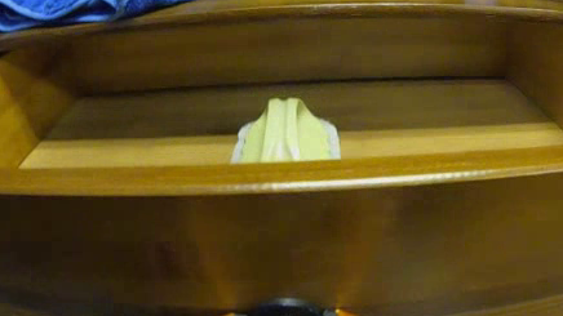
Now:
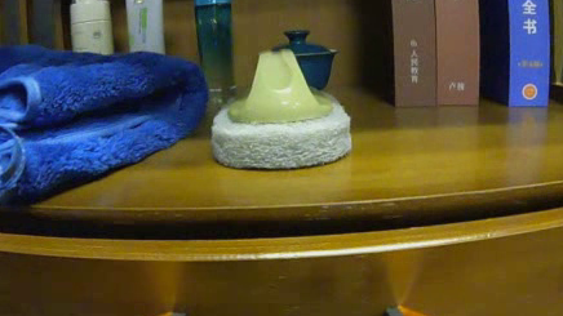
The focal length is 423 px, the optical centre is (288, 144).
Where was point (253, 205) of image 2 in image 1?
[274, 7]
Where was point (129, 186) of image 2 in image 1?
[195, 8]
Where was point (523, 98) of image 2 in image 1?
out of view
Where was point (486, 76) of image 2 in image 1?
out of view
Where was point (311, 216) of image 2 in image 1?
[307, 12]
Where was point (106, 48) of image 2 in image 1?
out of view
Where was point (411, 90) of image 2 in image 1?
out of view
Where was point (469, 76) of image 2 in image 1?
out of view
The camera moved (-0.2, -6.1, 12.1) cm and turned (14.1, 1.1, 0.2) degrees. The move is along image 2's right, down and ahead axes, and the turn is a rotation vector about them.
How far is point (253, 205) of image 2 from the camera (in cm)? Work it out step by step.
Match in image 1: (274, 7)
Lens distortion: too large to triangulate
Depth by eye ≈ 15.3 cm
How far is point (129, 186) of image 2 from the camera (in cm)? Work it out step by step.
Match in image 1: (195, 8)
Lens distortion: too large to triangulate
Depth by eye ≈ 17.9 cm
